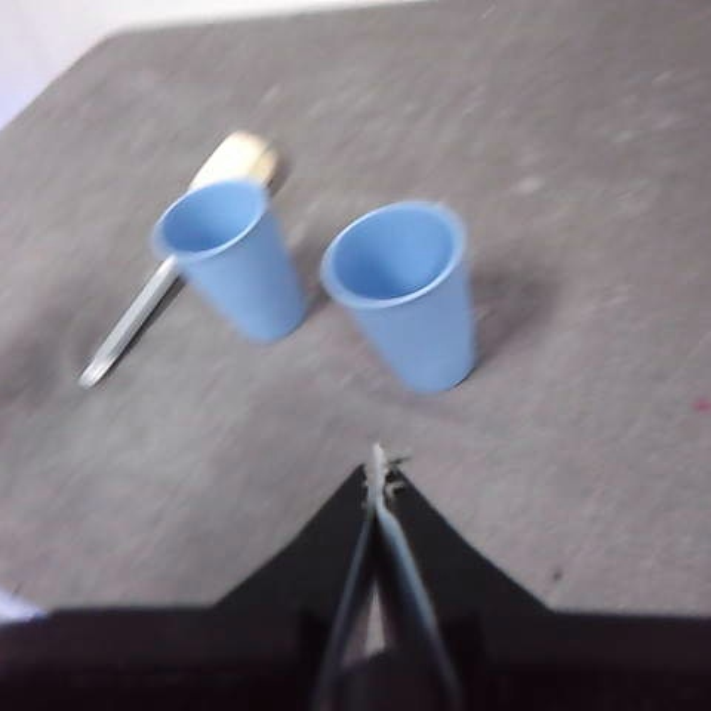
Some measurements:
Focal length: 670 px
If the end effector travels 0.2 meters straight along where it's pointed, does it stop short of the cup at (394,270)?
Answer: Yes.
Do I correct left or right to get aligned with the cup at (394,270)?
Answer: Right.
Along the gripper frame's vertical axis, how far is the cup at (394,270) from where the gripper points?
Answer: Down by 0.035 meters.
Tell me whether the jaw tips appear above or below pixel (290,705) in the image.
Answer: Above.
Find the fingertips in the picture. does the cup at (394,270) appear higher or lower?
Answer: Higher.
